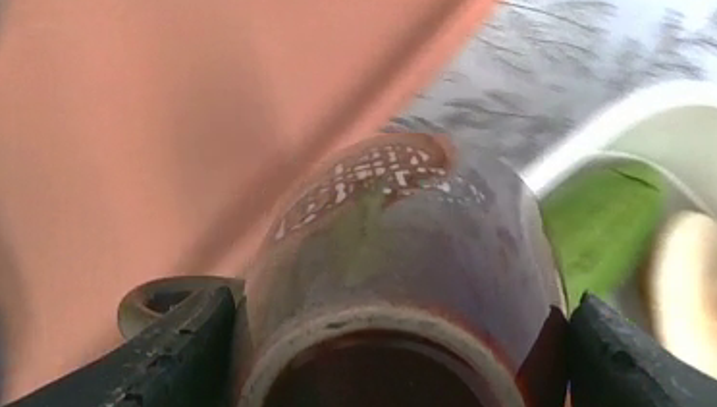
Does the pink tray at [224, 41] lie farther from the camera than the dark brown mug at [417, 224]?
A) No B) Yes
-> B
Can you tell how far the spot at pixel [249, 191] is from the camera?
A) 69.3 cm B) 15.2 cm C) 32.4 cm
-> C
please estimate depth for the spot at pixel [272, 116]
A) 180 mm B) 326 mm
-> B
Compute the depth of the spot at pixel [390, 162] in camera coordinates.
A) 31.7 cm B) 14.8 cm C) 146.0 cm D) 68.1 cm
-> B
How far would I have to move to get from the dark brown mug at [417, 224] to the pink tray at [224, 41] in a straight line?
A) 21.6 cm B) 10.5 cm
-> A
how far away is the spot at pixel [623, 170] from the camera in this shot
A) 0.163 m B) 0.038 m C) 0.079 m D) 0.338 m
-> D
